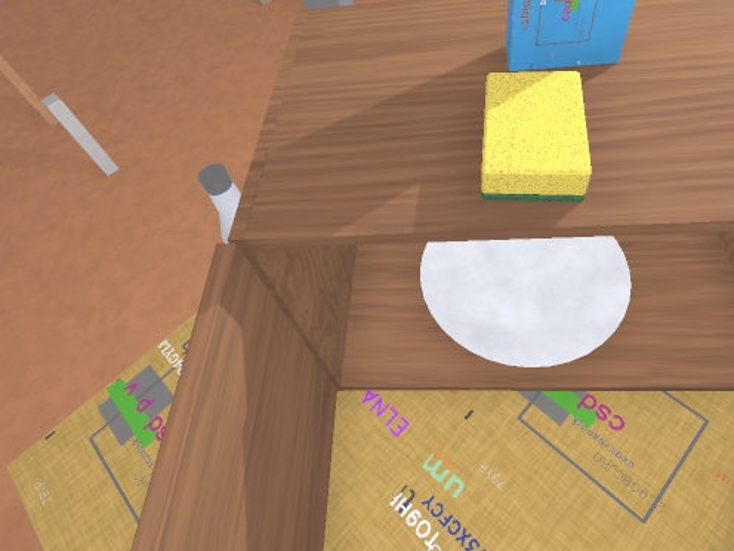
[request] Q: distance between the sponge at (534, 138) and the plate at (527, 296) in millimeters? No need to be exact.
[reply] The Euclidean distance from the sponge at (534, 138) to the plate at (527, 296) measures 338 mm.
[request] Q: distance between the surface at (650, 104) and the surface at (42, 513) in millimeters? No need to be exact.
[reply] The Euclidean distance from the surface at (650, 104) to the surface at (42, 513) measures 754 mm.
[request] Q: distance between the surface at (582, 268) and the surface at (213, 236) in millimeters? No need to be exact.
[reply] The Euclidean distance from the surface at (582, 268) to the surface at (213, 236) measures 1336 mm.
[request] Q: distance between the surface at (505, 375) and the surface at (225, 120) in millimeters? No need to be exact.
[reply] The Euclidean distance from the surface at (505, 375) to the surface at (225, 120) measures 1790 mm.
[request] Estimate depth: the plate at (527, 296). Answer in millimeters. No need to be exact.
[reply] The camera sees the plate at (527, 296) at a depth of 612 mm.
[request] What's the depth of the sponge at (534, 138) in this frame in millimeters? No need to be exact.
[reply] In camera coordinates, the sponge at (534, 138) has a depth of 309 mm.
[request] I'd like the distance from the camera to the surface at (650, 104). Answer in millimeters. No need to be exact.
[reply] The depth of the surface at (650, 104) is 346 mm.
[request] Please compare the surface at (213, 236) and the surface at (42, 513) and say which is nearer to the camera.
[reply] For the surface at (213, 236) versus the surface at (42, 513), closer to the camera is the surface at (42, 513).
